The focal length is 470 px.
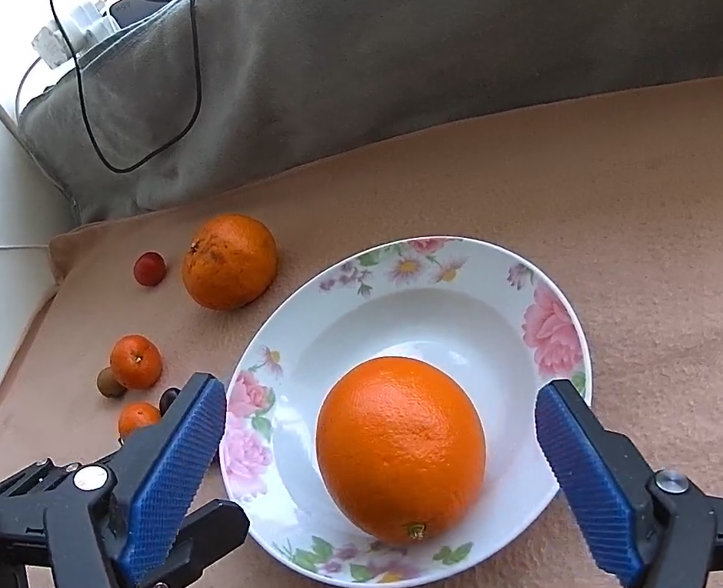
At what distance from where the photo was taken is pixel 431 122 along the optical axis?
34.4cm

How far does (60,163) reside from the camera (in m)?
0.486

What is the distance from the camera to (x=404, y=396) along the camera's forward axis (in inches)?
6.64

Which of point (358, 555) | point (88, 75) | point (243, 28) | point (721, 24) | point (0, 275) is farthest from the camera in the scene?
point (0, 275)

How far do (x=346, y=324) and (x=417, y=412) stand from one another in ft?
0.359

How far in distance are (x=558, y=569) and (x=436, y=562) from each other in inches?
1.92

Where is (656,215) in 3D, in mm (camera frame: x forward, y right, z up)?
(225, 164, 41)

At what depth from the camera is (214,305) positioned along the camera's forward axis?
1.059ft

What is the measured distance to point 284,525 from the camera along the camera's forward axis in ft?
0.625

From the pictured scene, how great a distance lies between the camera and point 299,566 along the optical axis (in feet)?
0.548

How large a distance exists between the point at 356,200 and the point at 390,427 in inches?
9.05

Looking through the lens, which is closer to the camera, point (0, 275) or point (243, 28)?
point (243, 28)

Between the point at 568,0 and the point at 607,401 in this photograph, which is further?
the point at 568,0

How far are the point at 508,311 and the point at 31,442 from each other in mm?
434

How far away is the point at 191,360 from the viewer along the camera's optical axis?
331mm

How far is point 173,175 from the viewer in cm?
43.9

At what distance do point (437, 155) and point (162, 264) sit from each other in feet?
0.880

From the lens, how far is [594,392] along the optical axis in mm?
188

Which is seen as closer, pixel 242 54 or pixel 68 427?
pixel 242 54

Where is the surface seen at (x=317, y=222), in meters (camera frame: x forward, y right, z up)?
(0.362, -0.034, 0.055)

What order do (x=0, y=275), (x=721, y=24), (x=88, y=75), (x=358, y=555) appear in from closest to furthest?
(x=358, y=555)
(x=721, y=24)
(x=88, y=75)
(x=0, y=275)

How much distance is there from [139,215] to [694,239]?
0.530 metres

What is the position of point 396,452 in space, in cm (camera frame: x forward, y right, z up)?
(15.3, 1.1, -5.3)
